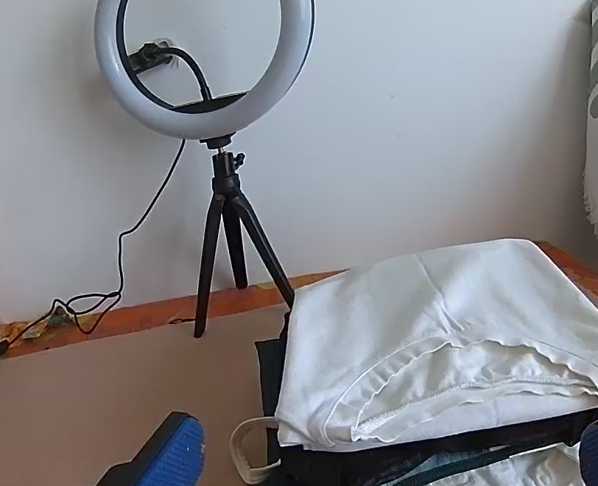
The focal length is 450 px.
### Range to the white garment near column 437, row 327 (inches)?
Its depth is about 11.5 in.

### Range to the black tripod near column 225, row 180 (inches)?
Its depth is about 19.9 in.

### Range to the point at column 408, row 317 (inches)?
Its depth is about 12.2 in.

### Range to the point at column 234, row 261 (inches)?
Its depth is about 23.6 in.

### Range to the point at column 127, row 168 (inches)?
Its depth is about 22.7 in.

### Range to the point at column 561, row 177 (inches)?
Its depth is about 25.2 in.

